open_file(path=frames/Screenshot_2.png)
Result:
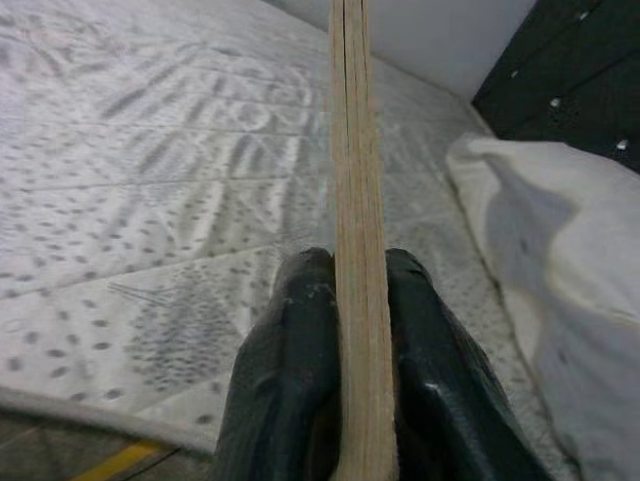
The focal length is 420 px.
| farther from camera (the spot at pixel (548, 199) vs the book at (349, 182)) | The spot at pixel (548, 199). |
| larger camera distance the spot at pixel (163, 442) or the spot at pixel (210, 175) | The spot at pixel (210, 175). |
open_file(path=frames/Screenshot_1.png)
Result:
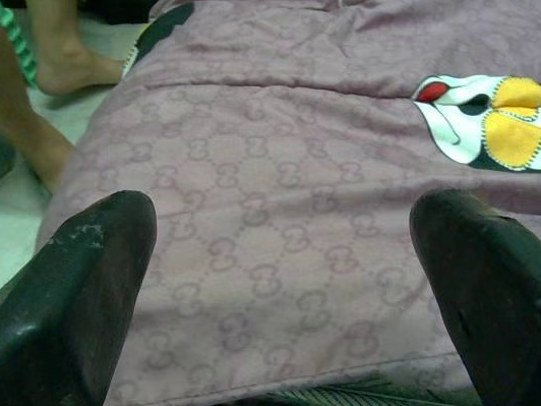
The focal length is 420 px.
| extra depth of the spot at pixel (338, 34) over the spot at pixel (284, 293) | 15.0 centimetres. |
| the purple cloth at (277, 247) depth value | 19.1 centimetres. |
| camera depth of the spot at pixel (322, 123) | 25.7 centimetres. |
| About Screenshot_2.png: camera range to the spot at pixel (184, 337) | 29.4 centimetres. |
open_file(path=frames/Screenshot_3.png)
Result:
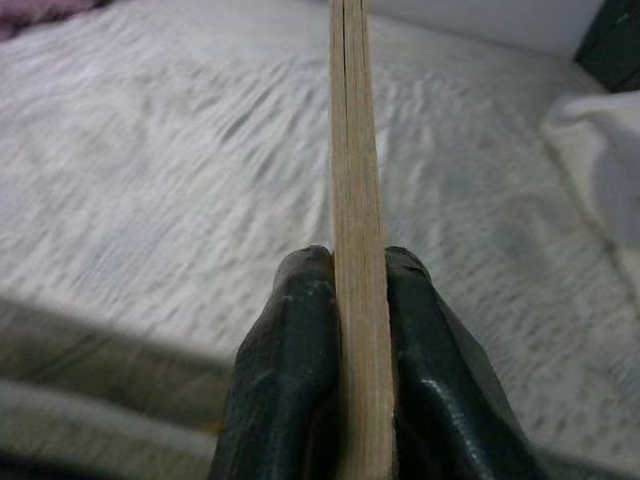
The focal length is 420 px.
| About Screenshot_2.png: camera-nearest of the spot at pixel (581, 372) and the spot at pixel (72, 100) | The spot at pixel (581, 372). |
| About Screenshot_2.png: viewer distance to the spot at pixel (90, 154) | 39.9 centimetres. |
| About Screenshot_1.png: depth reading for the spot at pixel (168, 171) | 22.9 centimetres. |
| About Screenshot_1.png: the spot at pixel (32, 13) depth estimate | 76.8 centimetres. |
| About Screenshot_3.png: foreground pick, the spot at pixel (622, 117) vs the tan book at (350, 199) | The tan book at (350, 199). |
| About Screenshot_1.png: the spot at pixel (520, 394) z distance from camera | 6.6 centimetres. |
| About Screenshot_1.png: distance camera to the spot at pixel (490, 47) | 32.0 centimetres. |
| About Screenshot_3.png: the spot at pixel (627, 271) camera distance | 48.1 centimetres. |
